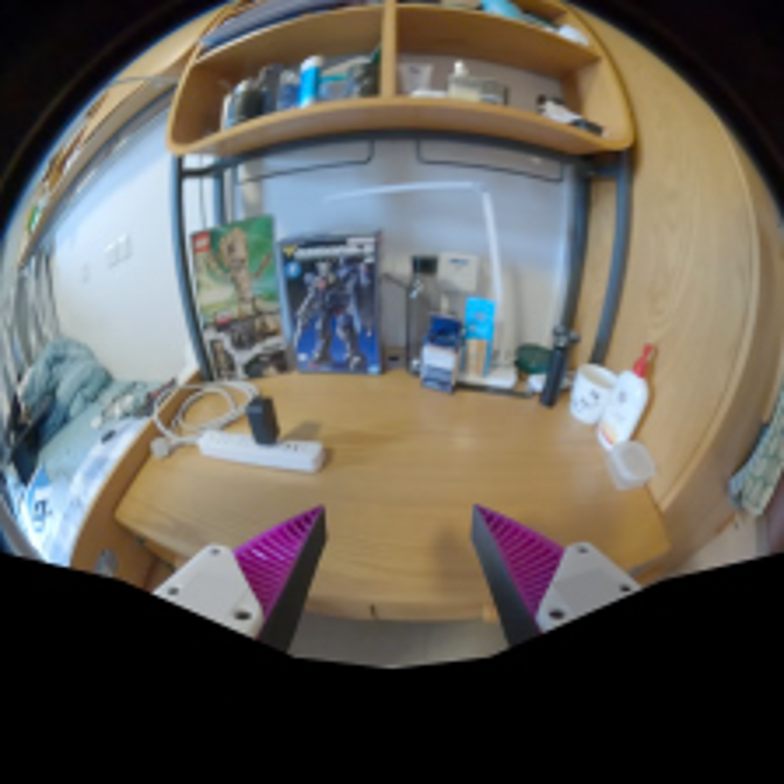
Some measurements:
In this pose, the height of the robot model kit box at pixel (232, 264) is 13.3 inches.
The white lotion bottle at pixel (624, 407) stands 6.6 inches high.
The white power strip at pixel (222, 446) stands 1.1 inches high.
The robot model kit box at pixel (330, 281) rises 11.3 inches from the work surface.
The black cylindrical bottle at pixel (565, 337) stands 6.4 inches high.
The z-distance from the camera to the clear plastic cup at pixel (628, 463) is 14.4 inches.
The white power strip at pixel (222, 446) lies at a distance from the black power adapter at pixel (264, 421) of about 4.3 inches.
